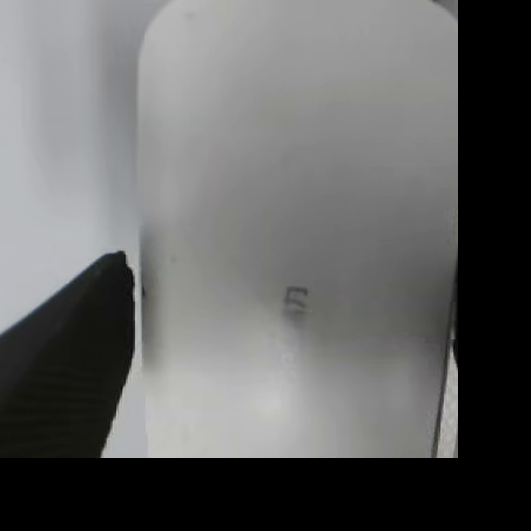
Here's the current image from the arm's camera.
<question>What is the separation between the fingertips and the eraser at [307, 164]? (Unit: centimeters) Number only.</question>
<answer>3.0</answer>
